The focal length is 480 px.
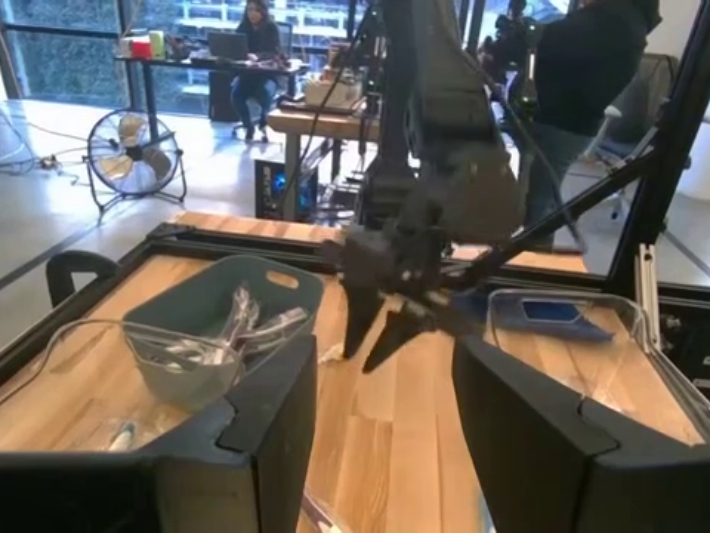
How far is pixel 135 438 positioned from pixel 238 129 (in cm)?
456.7

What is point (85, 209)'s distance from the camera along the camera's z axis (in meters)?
3.153

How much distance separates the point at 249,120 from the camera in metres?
4.336

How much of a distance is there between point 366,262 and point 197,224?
0.571 metres

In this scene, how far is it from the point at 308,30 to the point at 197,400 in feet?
13.322

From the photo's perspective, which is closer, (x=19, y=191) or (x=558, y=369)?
(x=558, y=369)

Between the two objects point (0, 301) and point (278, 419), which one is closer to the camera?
point (278, 419)

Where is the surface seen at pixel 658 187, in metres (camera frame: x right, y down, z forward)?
(0.409, -0.107, 0.646)

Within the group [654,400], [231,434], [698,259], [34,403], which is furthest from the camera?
[698,259]

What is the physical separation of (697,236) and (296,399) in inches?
164.94

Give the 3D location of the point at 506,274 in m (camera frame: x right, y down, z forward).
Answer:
(0.241, 0.013, 0.766)

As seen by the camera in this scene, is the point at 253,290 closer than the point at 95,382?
No

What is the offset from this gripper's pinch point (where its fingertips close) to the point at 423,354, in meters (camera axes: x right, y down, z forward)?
(0.076, 0.089, 0.483)

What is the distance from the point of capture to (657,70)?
134.49 inches

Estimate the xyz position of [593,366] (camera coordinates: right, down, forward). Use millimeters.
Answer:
(297, 124, 595)

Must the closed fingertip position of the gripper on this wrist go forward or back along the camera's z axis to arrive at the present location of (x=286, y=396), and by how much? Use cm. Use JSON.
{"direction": "back", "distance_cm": 3.7}

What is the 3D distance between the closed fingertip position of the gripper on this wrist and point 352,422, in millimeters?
396

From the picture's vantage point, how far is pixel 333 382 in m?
0.534

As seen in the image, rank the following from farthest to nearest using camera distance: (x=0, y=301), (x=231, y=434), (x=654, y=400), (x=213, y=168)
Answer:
(x=213, y=168), (x=0, y=301), (x=654, y=400), (x=231, y=434)

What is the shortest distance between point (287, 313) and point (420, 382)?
18.0 cm

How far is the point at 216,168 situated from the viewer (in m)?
3.928

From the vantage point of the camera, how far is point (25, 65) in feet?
15.068

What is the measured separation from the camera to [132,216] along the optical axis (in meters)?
3.109

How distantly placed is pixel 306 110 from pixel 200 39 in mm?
2678

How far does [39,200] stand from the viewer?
324.6cm

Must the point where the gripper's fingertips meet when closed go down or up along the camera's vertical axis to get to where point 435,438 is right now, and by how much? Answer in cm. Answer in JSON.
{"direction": "down", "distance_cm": 15.0}

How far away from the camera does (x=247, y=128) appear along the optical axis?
4.371 m
